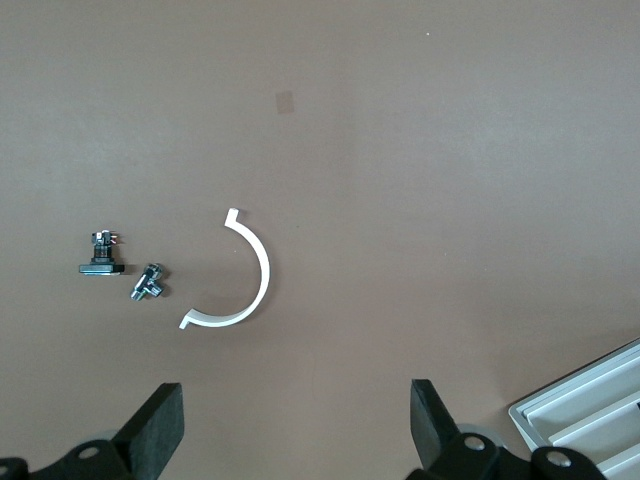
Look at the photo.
From the viewpoint of this photo, the spot at 231,51 is fifty-four centimetres away.
The camera sees the spot at 266,178 at a depth of fifty-six centimetres.
The spot at 279,152 is at a depth of fifty-five centimetres.
Looking through the camera, the spot at 351,26 is about fifty-three centimetres away.
Measured point to point, the spot at 231,51 and the spot at 444,144 are thirty-three centimetres apart.
